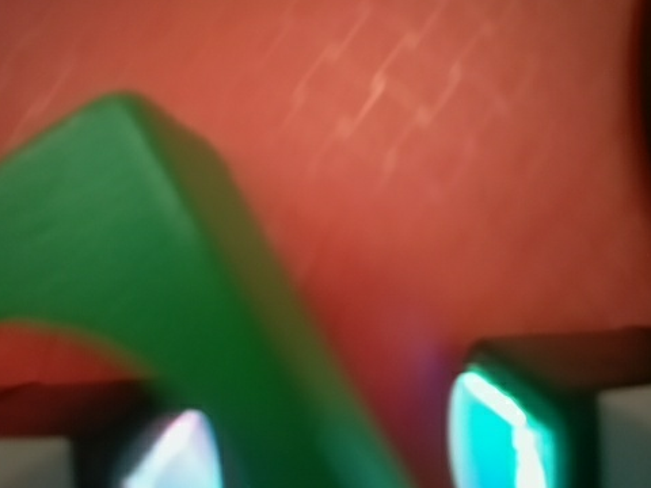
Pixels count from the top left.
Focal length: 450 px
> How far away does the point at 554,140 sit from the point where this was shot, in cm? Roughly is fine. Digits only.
7
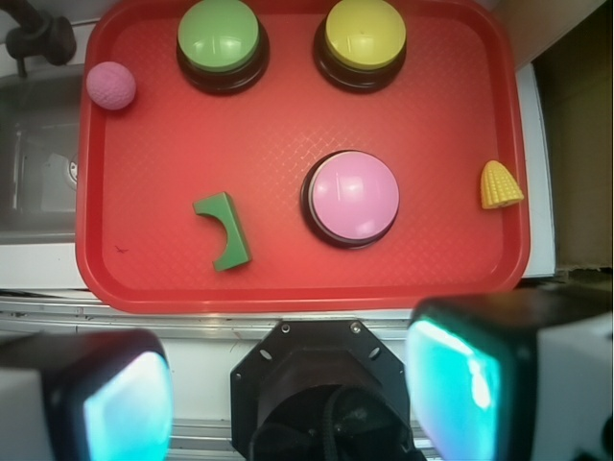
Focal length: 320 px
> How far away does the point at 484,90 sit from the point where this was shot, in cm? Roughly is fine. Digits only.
29
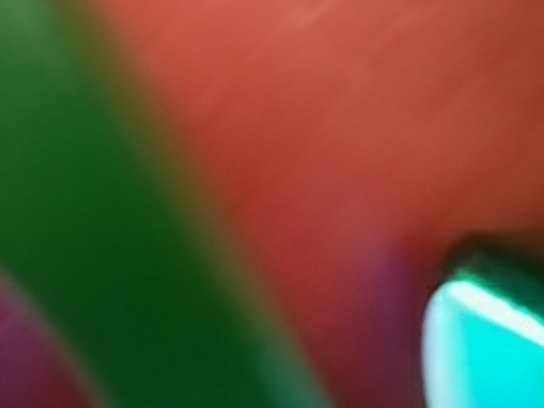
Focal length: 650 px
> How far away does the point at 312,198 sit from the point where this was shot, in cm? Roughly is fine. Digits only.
6
